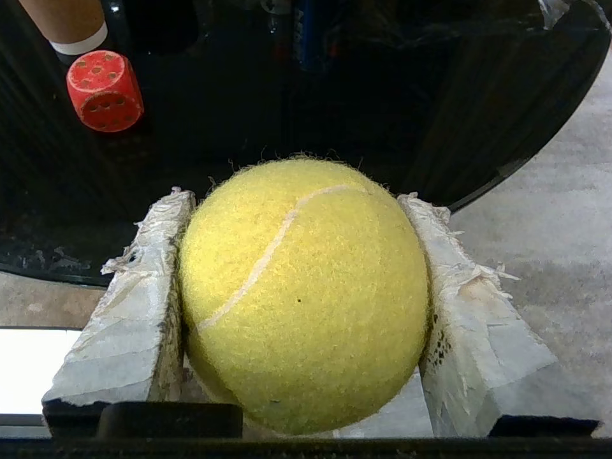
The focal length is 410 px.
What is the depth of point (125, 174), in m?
0.34
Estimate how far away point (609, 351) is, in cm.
67.3
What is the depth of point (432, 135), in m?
0.35
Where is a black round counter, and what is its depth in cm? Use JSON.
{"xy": [423, 127], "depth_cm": 35.4}
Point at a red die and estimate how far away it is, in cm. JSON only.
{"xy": [104, 91], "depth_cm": 31.8}
